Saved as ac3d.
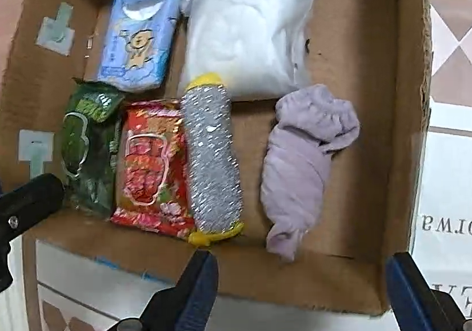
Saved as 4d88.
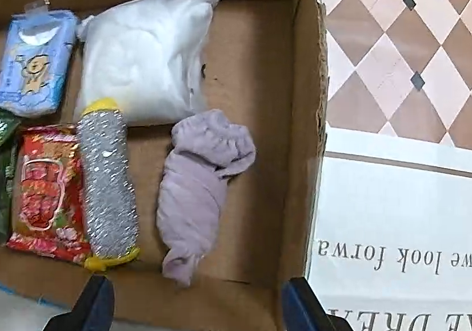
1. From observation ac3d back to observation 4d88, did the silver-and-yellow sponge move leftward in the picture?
yes
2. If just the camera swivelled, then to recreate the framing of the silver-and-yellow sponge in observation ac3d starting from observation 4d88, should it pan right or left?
left
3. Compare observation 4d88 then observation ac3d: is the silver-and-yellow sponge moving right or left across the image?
right
